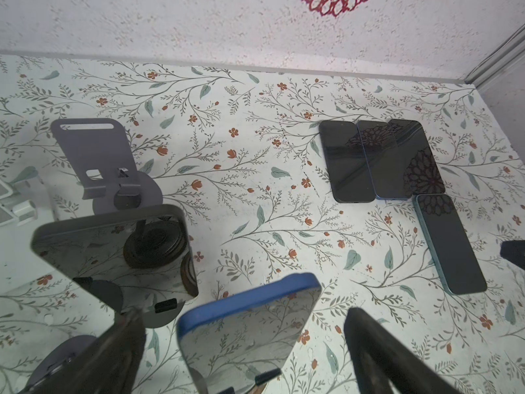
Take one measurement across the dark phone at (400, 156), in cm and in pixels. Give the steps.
Real span ≈ 14.2 cm
Edge pixels: (391, 120), (411, 195)
Span in pixels = √((411 − 391)² + (195 − 120)²) = 78 px
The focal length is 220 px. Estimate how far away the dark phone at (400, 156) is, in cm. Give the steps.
Distance = focal length × real span ÷ span in pixels = 220 × 14.2 ÷ 78 = 40.1 cm
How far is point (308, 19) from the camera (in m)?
0.405
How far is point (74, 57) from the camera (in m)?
0.372
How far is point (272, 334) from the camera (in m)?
0.132
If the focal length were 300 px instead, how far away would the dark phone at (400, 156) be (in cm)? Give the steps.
Distance = focal length × real span ÷ span in pixels = 300 × 14.2 ÷ 78 = 54.6 cm
